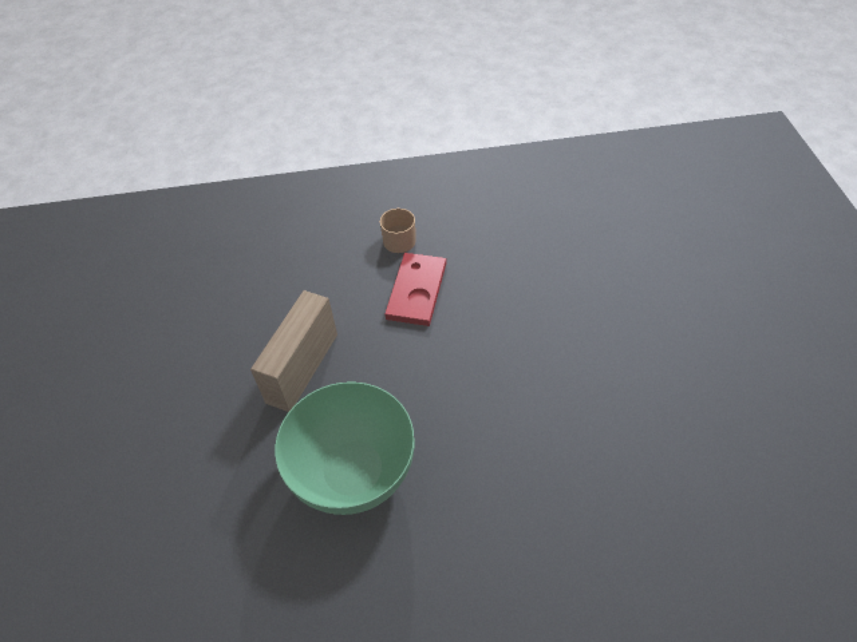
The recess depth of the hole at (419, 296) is 0.5 cm.
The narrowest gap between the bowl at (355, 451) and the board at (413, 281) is 12.3 cm.
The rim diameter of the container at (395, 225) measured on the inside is 3.9 cm.
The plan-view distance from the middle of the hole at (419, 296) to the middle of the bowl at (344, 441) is 21.0 cm.
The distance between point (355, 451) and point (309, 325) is 13.0 cm.
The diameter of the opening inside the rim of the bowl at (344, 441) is 12.0 cm.
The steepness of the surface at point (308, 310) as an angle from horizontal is 1°.
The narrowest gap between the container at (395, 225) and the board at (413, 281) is 0.9 cm.
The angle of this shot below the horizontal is 53°.
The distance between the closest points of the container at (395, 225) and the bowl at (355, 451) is 21.8 cm.
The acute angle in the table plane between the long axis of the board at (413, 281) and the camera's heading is 15°.
